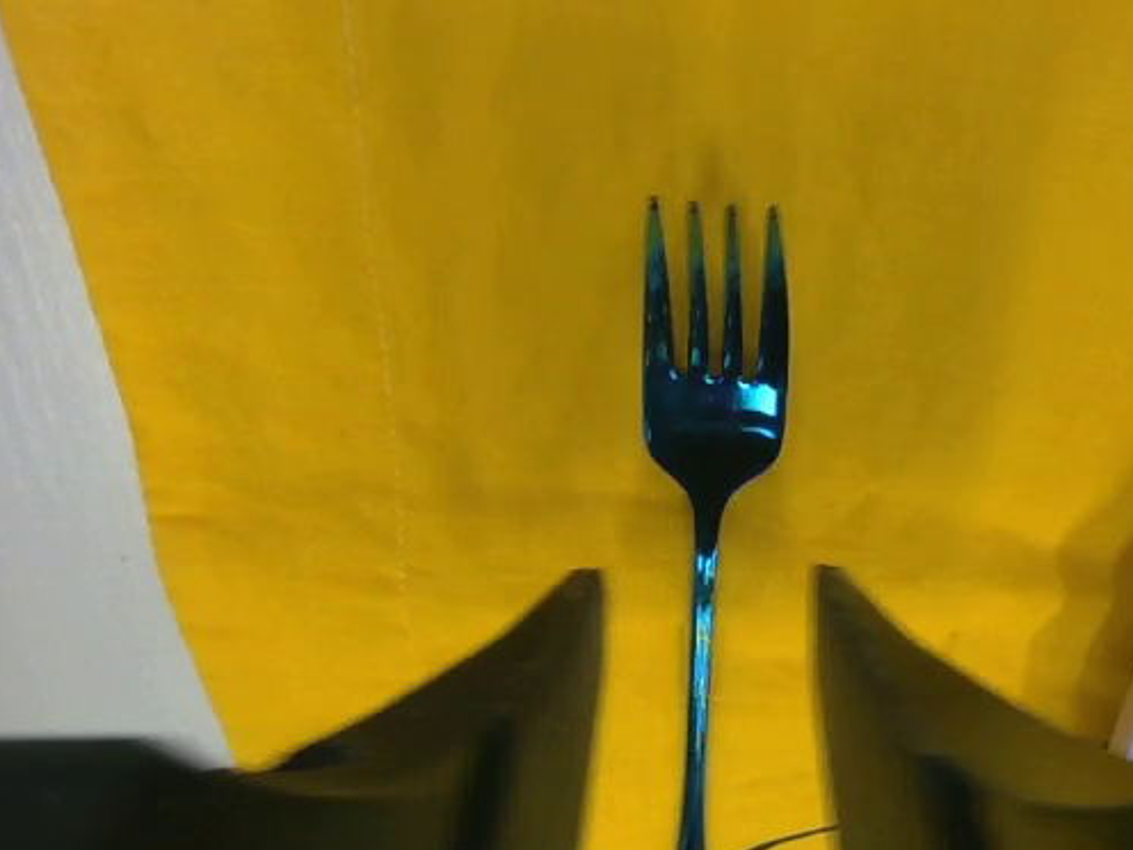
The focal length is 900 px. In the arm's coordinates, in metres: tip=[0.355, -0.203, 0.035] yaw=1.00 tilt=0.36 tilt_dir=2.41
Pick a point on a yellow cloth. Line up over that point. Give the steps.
Yellow cloth: pixel (985, 202)
Going straight down, the gripper lands at: (700, 541)
Offset right in the image ≈ 0.043 m
Offset up in the image ≈ 0.060 m
Image right, in the arm's axes = (cos(yaw), sin(yaw)) = (cos(1.00), sin(1.00)) = (0.540, 0.841)
Image up, in the arm's axes = (-sin(yaw), cos(yaw)) = (-0.841, 0.540)
Move = offset right × image right + offset up × image up = 0.043 × (0.540, 0.841) + 0.060 × (-0.841, 0.540) = (-0.027, 0.069) m
Target = tip + move = (0.355, -0.203) + (-0.027, 0.069) = (0.328, -0.134) m
Distance to move = √((-0.027)² + 0.069²) = 0.074 m
Lined up before the move (within 0.02 m)? 0.074 ≥ 0.02, so no
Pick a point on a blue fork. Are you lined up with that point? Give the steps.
Blue fork: pixel (711, 396)
Going straight down, the gripper lands at: (700, 541)
Offset right in the image ≈ 0.002 m
Offset up in the image ≈ 0.030 m
Image right, in the arm's axes = (cos(yaw), sin(yaw)) = (cos(1.00), sin(1.00)) = (0.540, 0.841)
Image up, in the arm's axes = (-sin(yaw), cos(yaw)) = (-0.841, 0.540)
Move = offset right × image right + offset up × image up = 0.002 × (0.540, 0.841) + 0.030 × (-0.841, 0.540) = (-0.024, 0.018) m
Target = tip + move = (0.355, -0.203) + (-0.024, 0.018) = (0.331, -0.185) m
Distance to move = √((-0.024)² + 0.018²) = 0.030 m
Lined up (within 0.02 m)? 0.030 ≥ 0.02, so no
